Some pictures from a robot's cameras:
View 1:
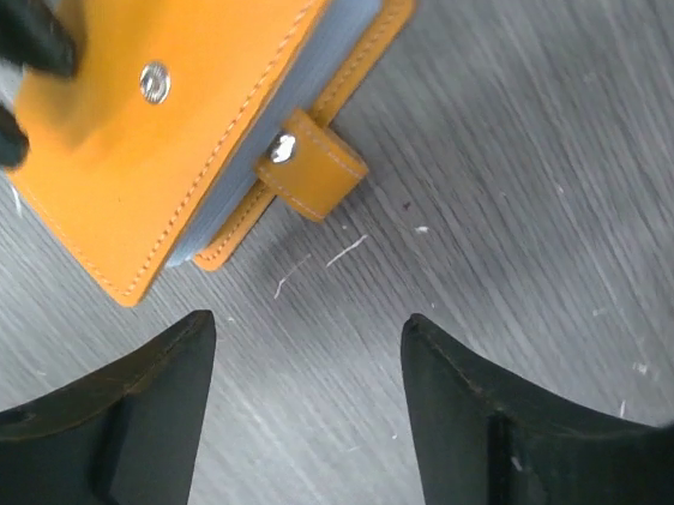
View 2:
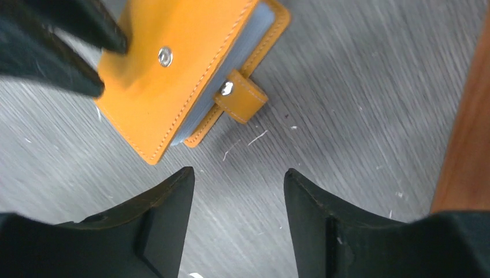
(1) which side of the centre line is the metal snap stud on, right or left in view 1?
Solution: Left
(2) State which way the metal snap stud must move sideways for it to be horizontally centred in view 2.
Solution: Right
